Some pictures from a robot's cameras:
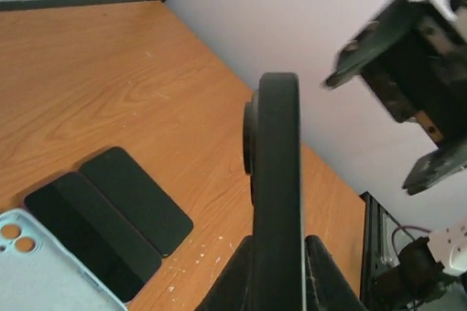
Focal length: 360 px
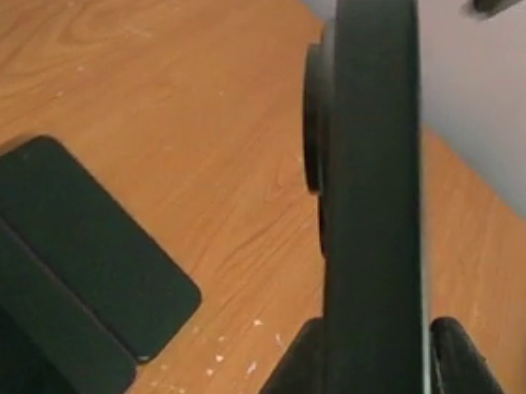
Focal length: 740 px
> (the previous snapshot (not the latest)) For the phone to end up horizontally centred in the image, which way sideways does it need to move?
right
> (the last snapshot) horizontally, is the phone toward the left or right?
left
